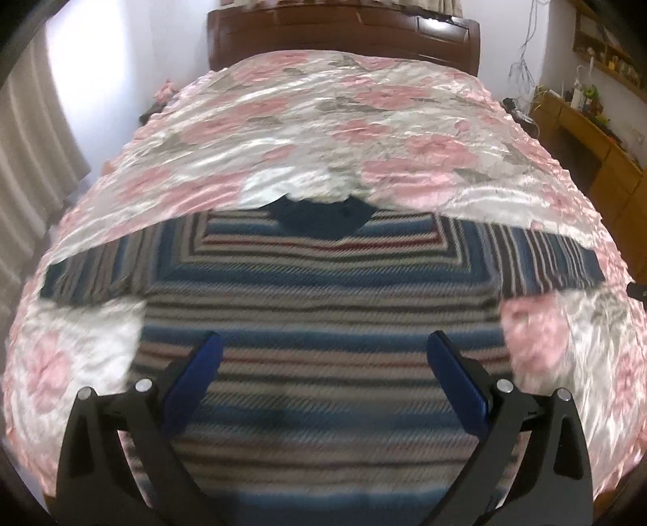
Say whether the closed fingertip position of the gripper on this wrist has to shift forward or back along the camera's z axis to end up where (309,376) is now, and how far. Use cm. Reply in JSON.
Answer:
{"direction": "forward", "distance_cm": 12.9}

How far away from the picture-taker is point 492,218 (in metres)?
0.421

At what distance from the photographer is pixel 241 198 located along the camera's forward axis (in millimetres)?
455

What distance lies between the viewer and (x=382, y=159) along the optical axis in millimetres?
548

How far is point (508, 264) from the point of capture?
13.44 inches

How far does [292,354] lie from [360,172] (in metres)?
0.381

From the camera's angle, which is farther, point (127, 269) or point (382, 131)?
point (382, 131)

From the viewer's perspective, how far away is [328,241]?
15.94 inches

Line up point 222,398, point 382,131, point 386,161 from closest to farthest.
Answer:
point 222,398, point 386,161, point 382,131

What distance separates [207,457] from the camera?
0.188 m

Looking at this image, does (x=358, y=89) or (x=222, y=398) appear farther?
(x=358, y=89)

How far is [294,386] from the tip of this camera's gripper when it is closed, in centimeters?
15.8

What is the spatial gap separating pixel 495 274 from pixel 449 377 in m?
0.331

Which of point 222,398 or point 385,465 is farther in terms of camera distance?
point 222,398

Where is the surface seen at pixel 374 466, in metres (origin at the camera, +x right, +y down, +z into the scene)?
(0.052, 0.210, 0.196)

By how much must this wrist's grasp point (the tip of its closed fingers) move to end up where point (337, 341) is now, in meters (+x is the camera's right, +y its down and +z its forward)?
(0.015, 0.055, 0.161)

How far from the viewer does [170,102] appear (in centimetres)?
103.8

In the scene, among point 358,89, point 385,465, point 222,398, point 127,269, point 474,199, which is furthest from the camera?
point 358,89

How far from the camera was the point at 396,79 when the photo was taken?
3.008ft

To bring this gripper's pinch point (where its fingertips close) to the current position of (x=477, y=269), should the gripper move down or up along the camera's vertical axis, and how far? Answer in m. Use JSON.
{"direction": "up", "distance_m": 0.030}

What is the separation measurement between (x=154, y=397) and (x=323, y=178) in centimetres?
47.4

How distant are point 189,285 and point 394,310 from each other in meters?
0.296

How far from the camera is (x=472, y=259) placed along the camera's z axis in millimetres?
361

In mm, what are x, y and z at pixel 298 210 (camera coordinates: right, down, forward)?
(-48, -101, 440)

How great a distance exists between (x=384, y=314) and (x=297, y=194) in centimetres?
28.2

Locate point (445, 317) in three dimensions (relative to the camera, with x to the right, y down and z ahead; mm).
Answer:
(163, 70, 307)

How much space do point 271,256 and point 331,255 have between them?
0.309 ft
